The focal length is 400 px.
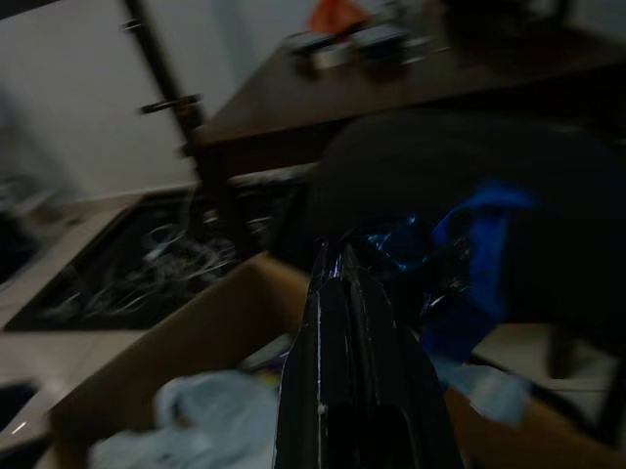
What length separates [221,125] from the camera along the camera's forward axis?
2.511ft

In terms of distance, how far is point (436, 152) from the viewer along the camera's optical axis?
1.442ft

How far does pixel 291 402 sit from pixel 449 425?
0.026 metres

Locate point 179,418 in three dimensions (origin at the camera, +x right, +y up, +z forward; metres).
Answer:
(-0.124, -0.178, 0.371)

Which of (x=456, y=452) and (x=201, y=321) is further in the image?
(x=201, y=321)

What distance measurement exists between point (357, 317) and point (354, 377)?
1.4cm

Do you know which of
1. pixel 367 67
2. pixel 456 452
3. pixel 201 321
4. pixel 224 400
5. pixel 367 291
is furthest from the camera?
pixel 367 67

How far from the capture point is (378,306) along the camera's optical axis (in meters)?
0.084

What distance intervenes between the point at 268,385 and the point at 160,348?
18.2cm

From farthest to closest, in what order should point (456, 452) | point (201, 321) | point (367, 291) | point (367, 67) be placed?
point (367, 67) → point (201, 321) → point (367, 291) → point (456, 452)

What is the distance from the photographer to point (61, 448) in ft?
1.279

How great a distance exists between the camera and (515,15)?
86.4 cm

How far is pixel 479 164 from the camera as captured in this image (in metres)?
0.403

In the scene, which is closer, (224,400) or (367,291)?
(367,291)

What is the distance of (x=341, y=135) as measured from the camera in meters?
0.540

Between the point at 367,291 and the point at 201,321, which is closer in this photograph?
the point at 367,291

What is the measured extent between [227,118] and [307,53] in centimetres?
31.9

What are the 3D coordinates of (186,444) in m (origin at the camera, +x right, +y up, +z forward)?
(-0.109, -0.186, 0.343)

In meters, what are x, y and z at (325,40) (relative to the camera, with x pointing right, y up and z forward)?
(0.032, 0.453, 0.947)

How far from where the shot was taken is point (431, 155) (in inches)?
17.46

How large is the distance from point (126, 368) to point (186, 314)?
0.092m

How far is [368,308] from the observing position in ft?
0.271

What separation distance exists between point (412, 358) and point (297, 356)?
0.070 ft
